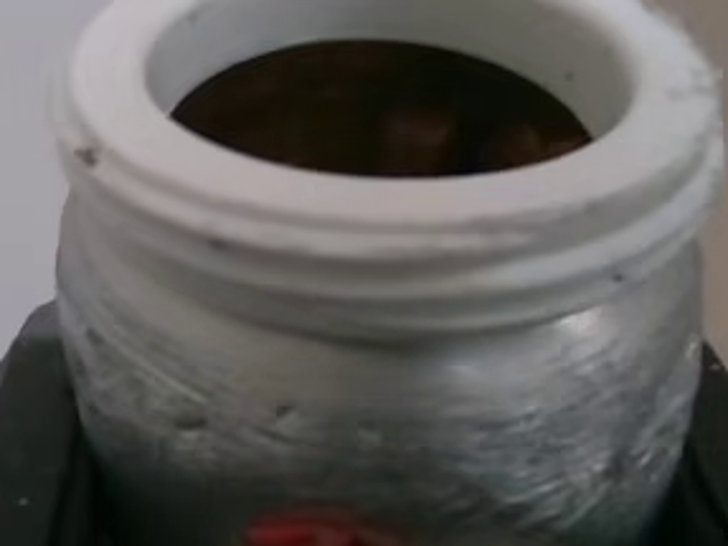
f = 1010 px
Operator: what depth is the spot at (x=637, y=293) at
Give it in metres. A rough figure will do. Answer in JSON.
Robot: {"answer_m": 0.06}
Operator: Give me the depth of the jar near (x=386, y=399). Give it in metres. A rough figure will do. Answer in JSON.
Robot: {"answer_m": 0.06}
Operator: how far is the jar near (x=386, y=399) from the spot at (x=660, y=427) in real life
Give it in metres. A rough figure will do. Answer in JSON.
Robot: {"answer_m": 0.02}
